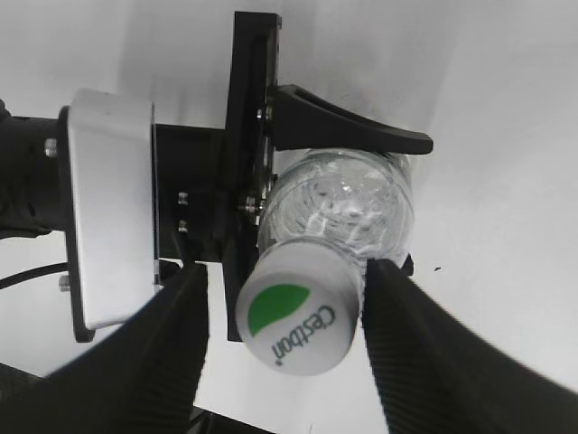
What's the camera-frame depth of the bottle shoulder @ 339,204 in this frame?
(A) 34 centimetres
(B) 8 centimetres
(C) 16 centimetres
C
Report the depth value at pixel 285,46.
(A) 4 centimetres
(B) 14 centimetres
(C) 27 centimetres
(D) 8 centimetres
C
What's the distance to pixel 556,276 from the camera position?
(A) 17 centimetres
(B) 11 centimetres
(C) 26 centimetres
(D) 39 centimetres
C
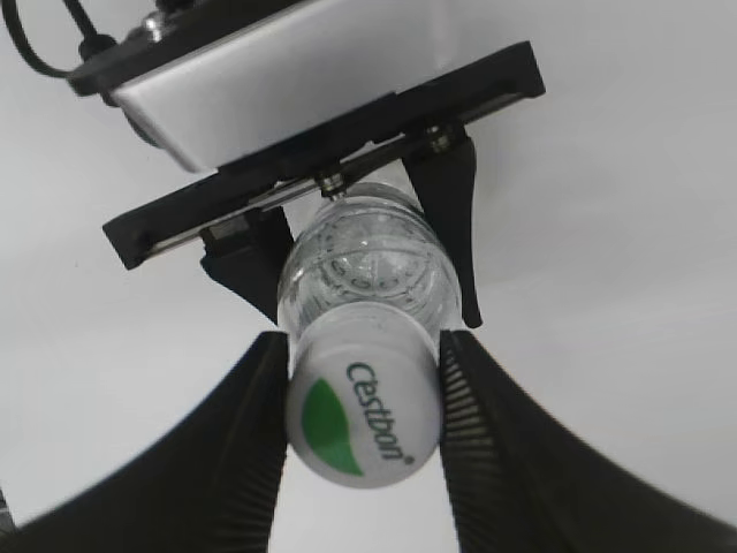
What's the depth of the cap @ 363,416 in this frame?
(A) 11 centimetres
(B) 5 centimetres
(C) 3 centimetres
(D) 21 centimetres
A
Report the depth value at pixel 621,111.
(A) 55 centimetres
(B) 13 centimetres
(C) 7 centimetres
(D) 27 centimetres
D
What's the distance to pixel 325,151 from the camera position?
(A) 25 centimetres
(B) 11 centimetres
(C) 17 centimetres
C
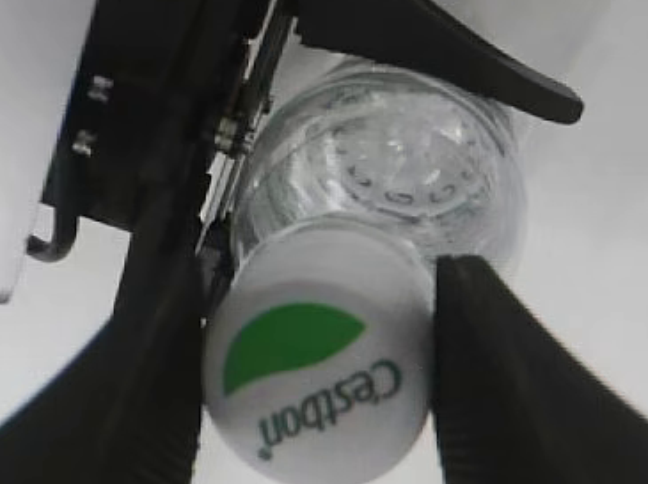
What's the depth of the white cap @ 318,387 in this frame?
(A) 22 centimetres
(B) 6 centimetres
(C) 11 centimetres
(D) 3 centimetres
C
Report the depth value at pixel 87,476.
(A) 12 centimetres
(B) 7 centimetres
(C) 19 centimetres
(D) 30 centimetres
B
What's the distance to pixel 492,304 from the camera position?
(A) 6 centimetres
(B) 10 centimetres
B
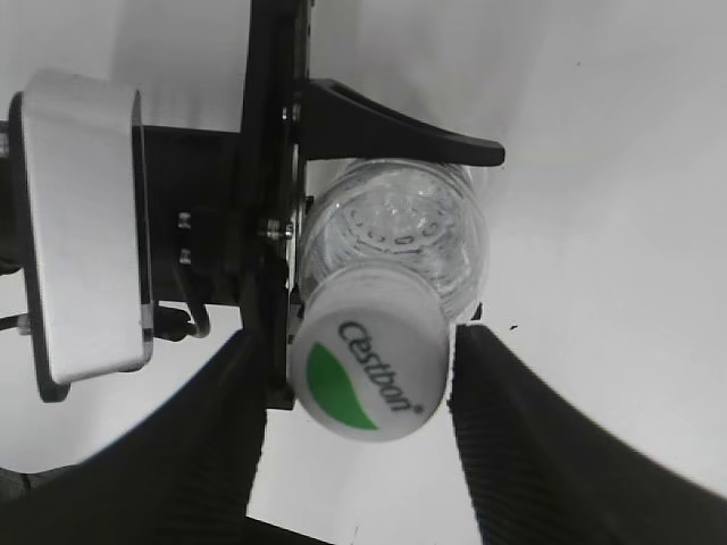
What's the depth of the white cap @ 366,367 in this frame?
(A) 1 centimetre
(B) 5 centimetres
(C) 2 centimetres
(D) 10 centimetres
D
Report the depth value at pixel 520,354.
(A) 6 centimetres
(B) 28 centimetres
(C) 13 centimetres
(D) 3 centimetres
B
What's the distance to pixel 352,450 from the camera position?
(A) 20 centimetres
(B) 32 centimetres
B
